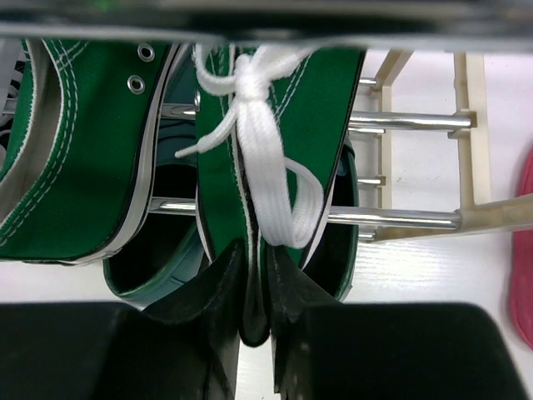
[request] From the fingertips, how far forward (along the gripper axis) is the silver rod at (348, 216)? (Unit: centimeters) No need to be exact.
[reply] 3 cm
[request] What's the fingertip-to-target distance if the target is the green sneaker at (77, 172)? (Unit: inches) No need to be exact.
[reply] 3 in
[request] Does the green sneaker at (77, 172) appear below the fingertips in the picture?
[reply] no
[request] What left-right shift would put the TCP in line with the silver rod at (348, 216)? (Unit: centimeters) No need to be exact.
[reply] 5 cm right
